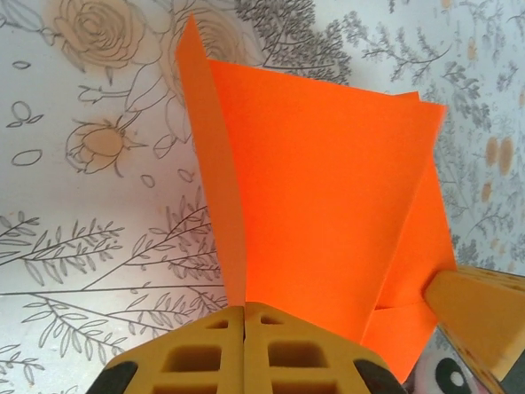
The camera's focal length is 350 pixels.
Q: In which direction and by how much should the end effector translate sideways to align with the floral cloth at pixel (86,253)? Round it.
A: Left by 2 in.
